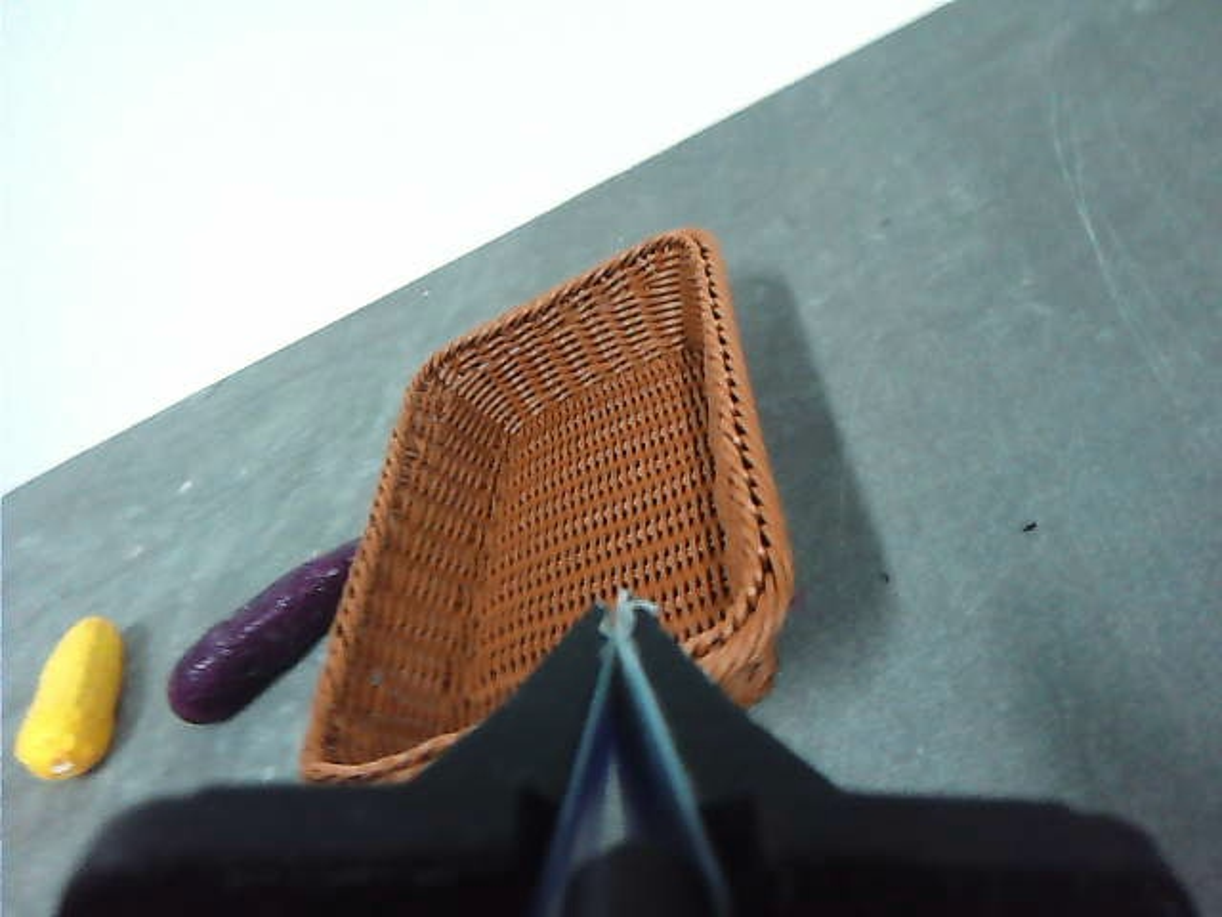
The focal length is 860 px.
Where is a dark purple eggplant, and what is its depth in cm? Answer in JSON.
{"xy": [243, 654], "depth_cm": 44.4}
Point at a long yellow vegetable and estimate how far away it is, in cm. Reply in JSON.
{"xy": [65, 734], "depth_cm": 46.9}
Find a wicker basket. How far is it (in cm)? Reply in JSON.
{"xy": [579, 457], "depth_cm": 45.0}
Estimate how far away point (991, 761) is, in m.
0.257
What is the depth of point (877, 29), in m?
0.667
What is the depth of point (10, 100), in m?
0.693
